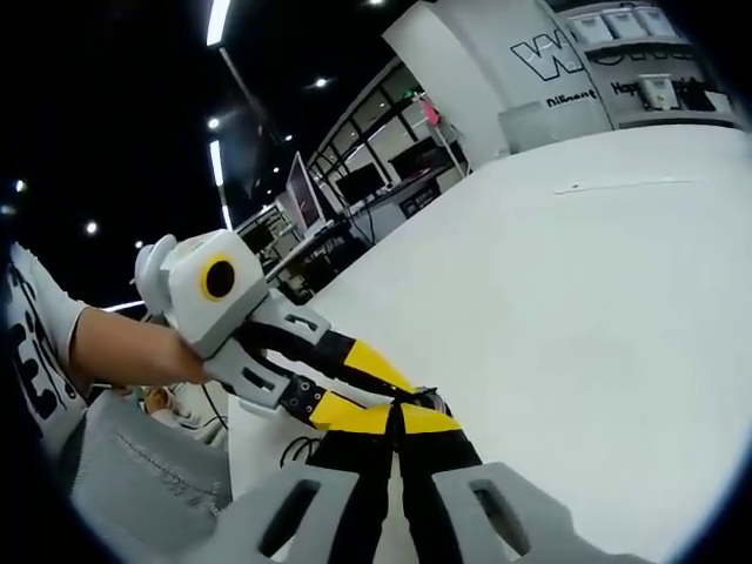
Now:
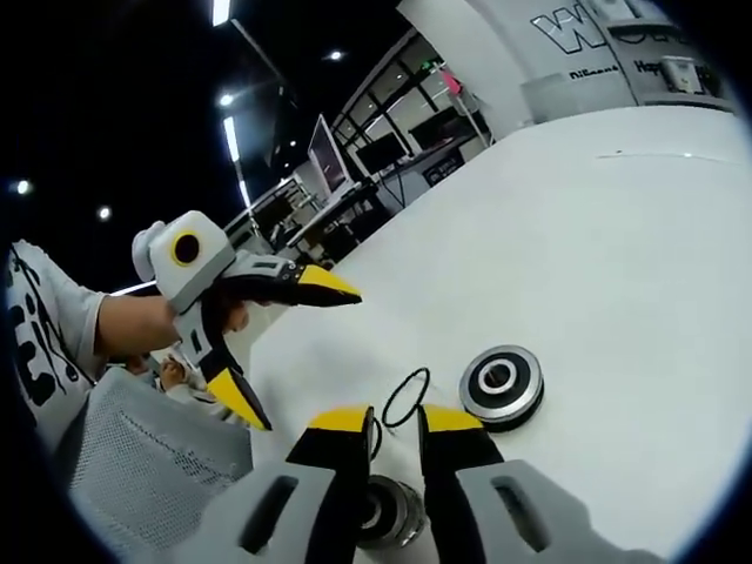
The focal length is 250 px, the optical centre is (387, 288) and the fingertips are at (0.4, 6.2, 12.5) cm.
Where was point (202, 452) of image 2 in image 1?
[188, 472]
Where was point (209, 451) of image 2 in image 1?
[195, 471]
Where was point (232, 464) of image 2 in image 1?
[216, 483]
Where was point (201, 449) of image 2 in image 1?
[187, 469]
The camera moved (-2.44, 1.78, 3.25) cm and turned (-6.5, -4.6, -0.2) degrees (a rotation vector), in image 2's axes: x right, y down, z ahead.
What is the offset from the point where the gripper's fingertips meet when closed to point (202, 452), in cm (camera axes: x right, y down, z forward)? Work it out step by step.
Same point in image 1: (188, 472)
Lens distortion: too large to triangulate
Depth ≈ 15.0 cm
Right of the camera ≈ -17.9 cm
Down from the camera ≈ 15.9 cm
From the fingertips = (right, down, depth) - fingertips = (-17.9, 15.9, 15.0) - (0.4, 6.2, 12.5) = (-18.3, 9.7, 2.5) cm
Between the fingers? no
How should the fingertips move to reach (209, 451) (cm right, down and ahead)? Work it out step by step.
Same point in image 1: (195, 471)
Lens distortion: too large to triangulate
Depth ≈ 15.8 cm
Right of the camera ≈ -17.5 cm
Down from the camera ≈ 16.1 cm
From the fingertips = (right, down, depth) - fingertips = (-17.5, 16.1, 15.8) - (0.4, 6.2, 12.5) = (-17.9, 9.9, 3.3) cm
Between the fingers? no
